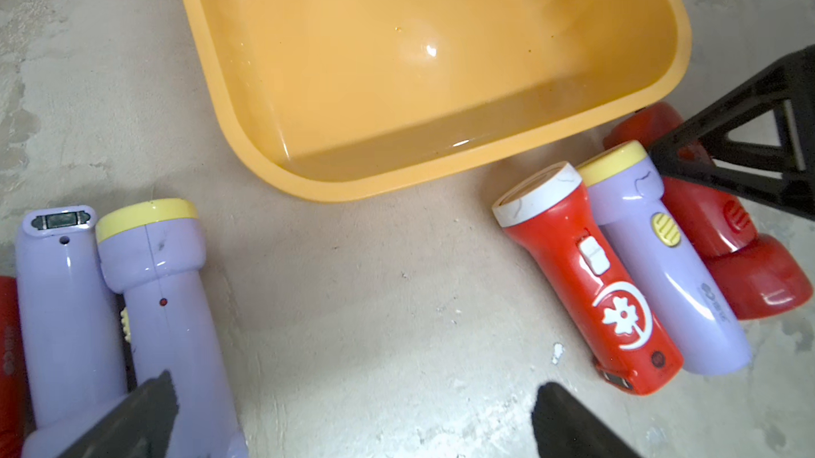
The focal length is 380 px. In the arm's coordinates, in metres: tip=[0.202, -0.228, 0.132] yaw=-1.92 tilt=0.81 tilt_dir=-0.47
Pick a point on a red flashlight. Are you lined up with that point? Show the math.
Red flashlight: pixel (543, 214)
Spot straight below the gripper: (333, 364)
Gap right in the image ≈ 0.104 m
Gap up in the image ≈ 0.069 m
Image right, in the arm's axes = (cos(yaw), sin(yaw)) = (cos(-1.92), sin(-1.92)) = (-0.342, -0.940)
Image up, in the arm's axes = (-sin(yaw), cos(yaw)) = (0.940, -0.342)
Move = gap right × image right + gap up × image up = 0.104 × (-0.342, -0.940) + 0.069 × (0.940, -0.342) = (0.029, -0.121) m
Goal = tip + move = (0.202, -0.228) + (0.029, -0.121) = (0.231, -0.349) m
Length of the move = √(0.029² + (-0.121)²) = 0.124 m
Lined up (within 0.02 m)? 0.124 ≥ 0.02, so no
